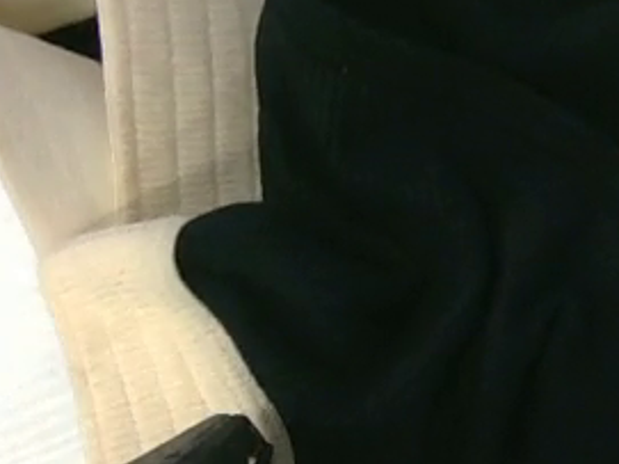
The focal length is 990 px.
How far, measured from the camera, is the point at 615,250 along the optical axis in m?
0.139

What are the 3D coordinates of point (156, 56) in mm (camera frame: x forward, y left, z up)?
(173, 23, 28)

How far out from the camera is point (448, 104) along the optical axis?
0.496 ft

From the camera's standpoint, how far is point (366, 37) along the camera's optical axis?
0.155 metres

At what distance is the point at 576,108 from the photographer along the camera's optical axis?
0.155m

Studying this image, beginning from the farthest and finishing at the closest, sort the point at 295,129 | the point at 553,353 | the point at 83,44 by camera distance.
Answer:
the point at 83,44
the point at 295,129
the point at 553,353

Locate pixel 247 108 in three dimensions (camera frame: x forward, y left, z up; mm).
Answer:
(177, 9, 21)

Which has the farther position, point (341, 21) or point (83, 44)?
point (83, 44)

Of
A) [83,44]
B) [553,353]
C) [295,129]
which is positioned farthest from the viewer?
[83,44]

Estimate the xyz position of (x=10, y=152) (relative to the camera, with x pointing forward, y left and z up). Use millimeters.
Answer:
(176, 46, 12)

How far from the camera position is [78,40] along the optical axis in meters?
0.197

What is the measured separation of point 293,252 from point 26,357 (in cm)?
9.0

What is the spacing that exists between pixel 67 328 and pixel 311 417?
0.049 metres

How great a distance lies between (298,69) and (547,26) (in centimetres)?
4.1

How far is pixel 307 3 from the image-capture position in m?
0.161

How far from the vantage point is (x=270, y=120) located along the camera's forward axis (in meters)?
0.170

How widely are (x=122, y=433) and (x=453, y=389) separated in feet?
0.181

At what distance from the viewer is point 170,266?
6.23 inches

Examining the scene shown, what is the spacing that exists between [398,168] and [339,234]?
0.014m

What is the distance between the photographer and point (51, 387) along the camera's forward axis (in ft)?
0.721

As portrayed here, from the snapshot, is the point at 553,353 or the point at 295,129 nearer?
the point at 553,353
